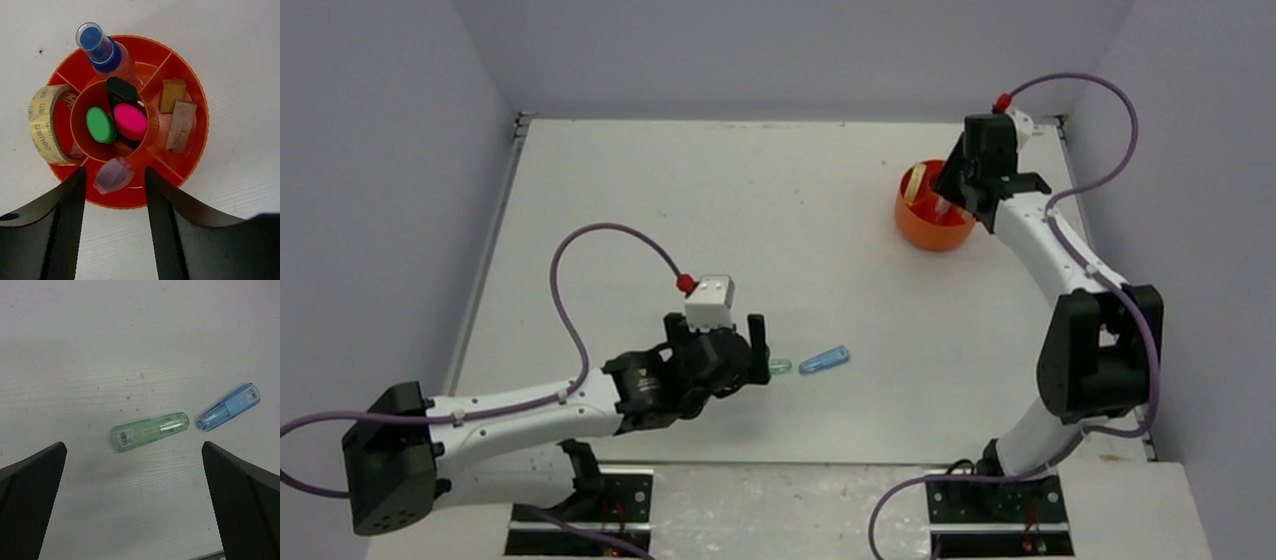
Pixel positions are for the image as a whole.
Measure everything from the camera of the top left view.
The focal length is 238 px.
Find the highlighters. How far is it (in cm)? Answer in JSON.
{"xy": [131, 121], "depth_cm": 16.6}
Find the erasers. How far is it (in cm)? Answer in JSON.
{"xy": [180, 126], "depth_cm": 23.2}
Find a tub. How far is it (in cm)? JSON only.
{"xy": [191, 165], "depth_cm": 19.8}
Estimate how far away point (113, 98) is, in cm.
16.7
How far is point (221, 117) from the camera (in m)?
0.270
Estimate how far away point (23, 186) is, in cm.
33.2
